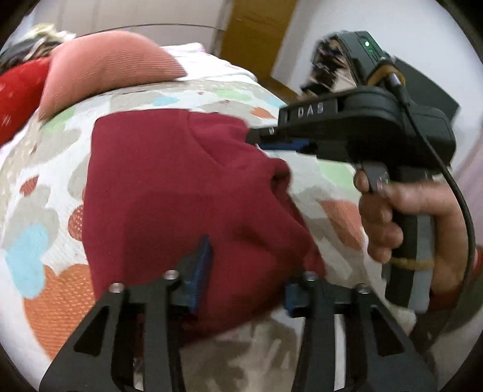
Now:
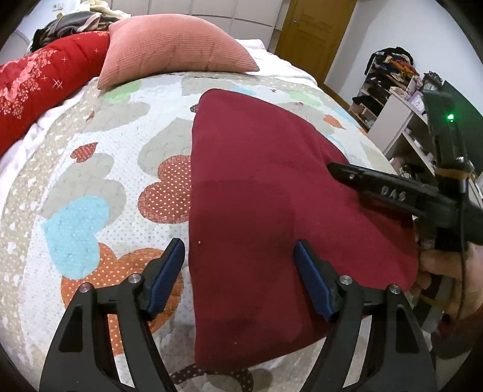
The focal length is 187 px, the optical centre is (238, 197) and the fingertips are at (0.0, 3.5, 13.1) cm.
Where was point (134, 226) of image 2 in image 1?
[66, 247]
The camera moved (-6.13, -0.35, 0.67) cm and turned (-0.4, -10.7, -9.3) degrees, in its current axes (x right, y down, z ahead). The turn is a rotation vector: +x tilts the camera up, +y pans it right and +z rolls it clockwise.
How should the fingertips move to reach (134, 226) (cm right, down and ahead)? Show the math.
Same point in image 1: (66, 247)
Lens distortion: too large to triangulate
Estimated depth ≈ 14.4 cm
Right of the camera ≈ -9.2 cm
Down from the camera ≈ 2.6 cm
Offset = (right, down, depth) - fingertips = (-9.2, 2.6, 14.4) - (0.0, 3.5, 13.1) = (-9.2, -0.9, 1.3) cm
Is that point where the fingertips would close? no
